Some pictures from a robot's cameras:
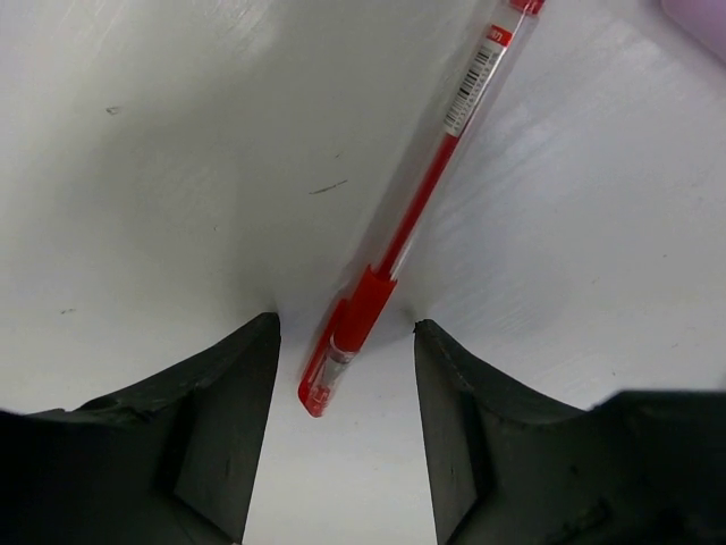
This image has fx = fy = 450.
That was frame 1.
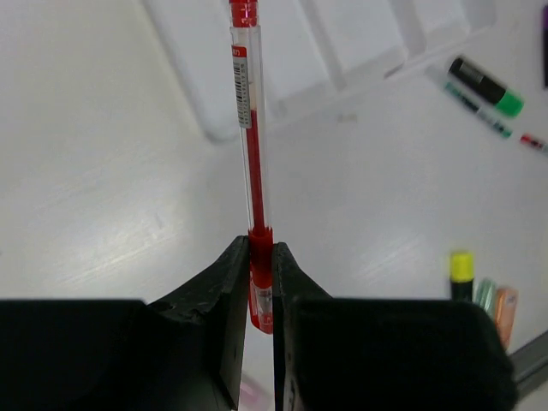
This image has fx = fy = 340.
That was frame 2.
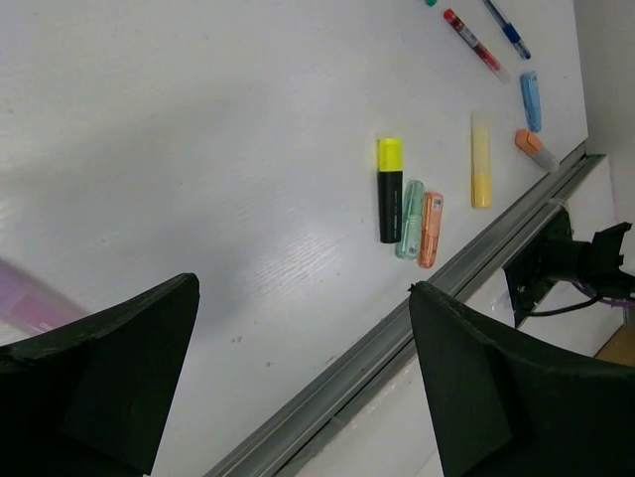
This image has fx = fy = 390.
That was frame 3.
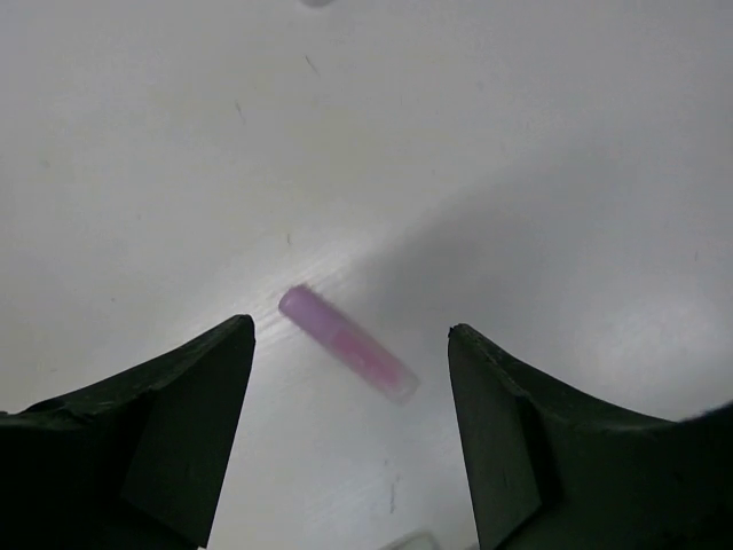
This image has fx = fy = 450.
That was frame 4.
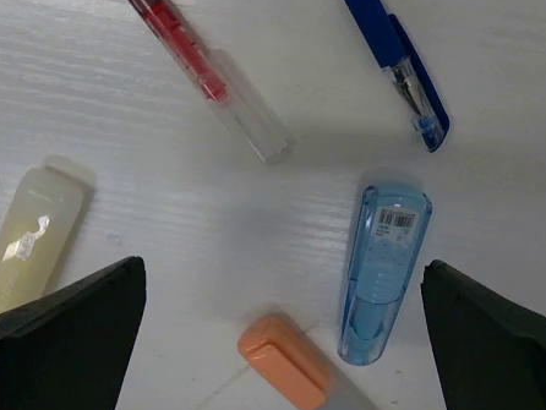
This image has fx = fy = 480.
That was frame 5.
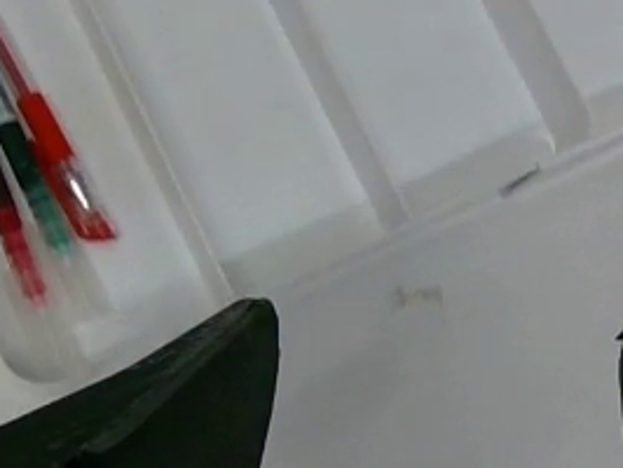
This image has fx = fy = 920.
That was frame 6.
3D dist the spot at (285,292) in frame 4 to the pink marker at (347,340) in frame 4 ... 2.3 inches
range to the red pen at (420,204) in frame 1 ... 5.0 inches
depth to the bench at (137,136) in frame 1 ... 4.5 inches
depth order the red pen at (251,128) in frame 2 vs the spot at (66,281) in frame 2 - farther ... The spot at (66,281) in frame 2
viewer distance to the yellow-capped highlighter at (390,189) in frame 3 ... 15.3 inches
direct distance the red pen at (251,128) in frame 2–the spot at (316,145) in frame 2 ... 10.6 inches
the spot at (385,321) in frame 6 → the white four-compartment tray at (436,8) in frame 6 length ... 6.2 inches
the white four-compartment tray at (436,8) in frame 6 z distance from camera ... 17.5 inches
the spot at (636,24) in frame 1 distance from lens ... 4.1 inches
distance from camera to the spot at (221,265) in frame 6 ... 15.3 inches
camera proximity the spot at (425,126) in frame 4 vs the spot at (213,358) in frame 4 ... The spot at (213,358) in frame 4
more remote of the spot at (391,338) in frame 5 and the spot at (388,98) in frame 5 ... The spot at (391,338) in frame 5
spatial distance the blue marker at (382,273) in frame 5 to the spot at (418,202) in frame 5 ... 1.3 inches
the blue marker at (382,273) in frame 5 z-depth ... 7.5 inches
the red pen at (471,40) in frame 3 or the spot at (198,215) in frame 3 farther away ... The red pen at (471,40) in frame 3
